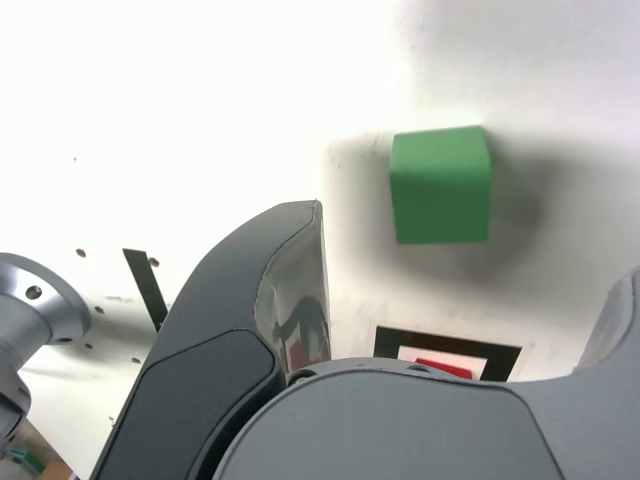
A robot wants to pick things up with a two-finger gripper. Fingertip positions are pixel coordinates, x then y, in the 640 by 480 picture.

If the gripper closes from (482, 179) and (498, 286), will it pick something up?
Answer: No

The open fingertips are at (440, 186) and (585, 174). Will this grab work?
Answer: No

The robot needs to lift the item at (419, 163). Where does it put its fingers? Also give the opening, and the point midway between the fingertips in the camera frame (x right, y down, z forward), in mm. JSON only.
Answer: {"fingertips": [[373, 179], [508, 170]], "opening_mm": 63, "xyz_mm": [59, -32, 190]}

